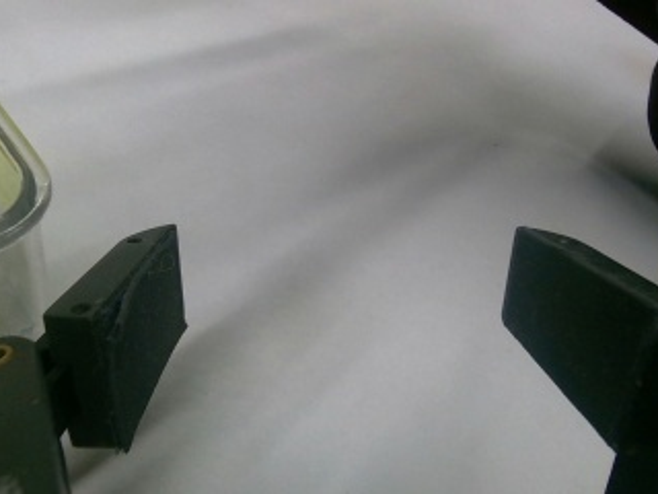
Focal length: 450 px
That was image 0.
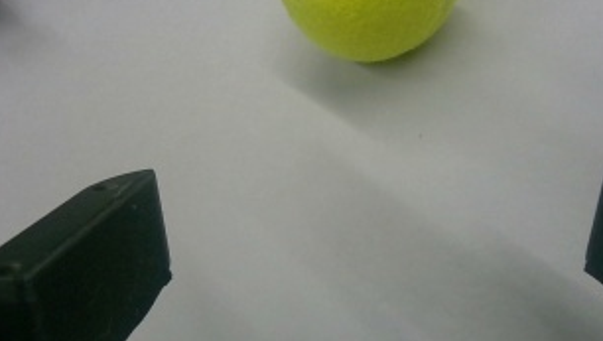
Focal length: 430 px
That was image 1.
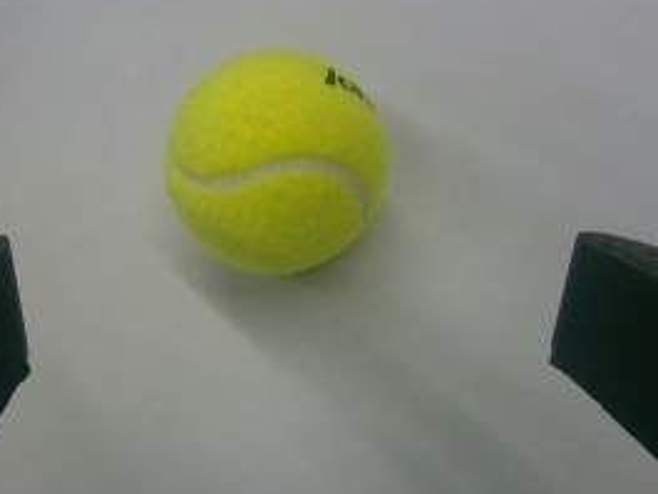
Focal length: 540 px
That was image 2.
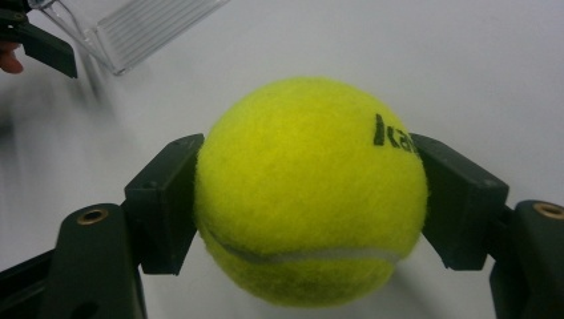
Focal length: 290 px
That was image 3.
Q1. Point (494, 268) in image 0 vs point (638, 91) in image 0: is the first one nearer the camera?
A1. Yes

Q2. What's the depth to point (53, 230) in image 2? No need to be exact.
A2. About 21 centimeters

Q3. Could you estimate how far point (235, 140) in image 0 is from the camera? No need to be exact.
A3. About 18 centimeters

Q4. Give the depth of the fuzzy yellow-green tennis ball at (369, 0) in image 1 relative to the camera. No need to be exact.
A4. About 13 centimeters

